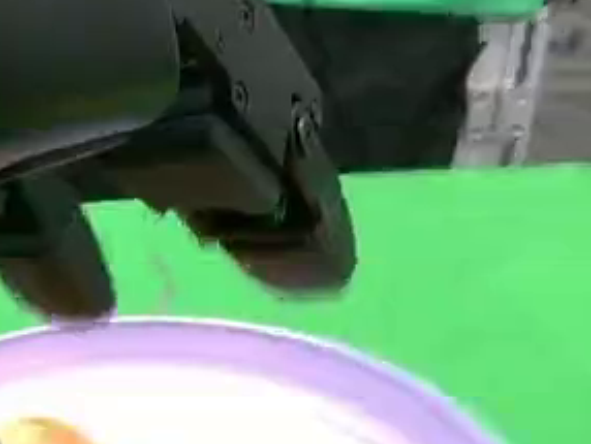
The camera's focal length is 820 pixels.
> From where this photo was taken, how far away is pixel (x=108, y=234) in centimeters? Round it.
About 40 centimetres.
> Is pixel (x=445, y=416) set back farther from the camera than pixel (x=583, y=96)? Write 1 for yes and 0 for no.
0
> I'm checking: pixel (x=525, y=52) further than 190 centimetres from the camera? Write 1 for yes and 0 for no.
0
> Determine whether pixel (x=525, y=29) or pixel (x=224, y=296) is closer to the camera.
Pixel (x=224, y=296).
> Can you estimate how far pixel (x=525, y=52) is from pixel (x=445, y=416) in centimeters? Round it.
About 78 centimetres.
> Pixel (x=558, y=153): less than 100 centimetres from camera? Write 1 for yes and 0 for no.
0
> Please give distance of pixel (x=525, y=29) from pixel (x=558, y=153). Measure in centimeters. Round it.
About 182 centimetres.
